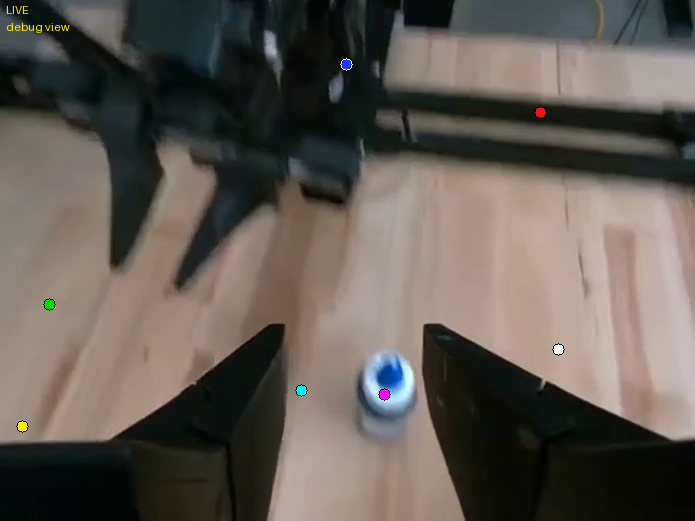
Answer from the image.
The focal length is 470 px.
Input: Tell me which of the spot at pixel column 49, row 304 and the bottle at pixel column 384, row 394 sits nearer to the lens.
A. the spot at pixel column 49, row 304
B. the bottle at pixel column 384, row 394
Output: B.
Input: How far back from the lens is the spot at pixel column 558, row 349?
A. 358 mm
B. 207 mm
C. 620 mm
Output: A.
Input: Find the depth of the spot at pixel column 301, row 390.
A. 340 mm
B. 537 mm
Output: A.
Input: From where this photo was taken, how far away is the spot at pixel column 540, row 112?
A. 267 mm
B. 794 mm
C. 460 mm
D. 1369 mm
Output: C.
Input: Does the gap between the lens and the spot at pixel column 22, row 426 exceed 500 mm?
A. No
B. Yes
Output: A.
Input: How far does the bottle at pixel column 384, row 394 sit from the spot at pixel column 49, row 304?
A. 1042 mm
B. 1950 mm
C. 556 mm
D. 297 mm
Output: D.
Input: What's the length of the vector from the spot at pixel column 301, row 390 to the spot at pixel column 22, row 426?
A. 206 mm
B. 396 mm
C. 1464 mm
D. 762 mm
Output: A.
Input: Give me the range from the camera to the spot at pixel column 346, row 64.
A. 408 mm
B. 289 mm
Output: A.
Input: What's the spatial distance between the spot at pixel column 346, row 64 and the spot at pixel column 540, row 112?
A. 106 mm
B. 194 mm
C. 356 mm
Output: B.
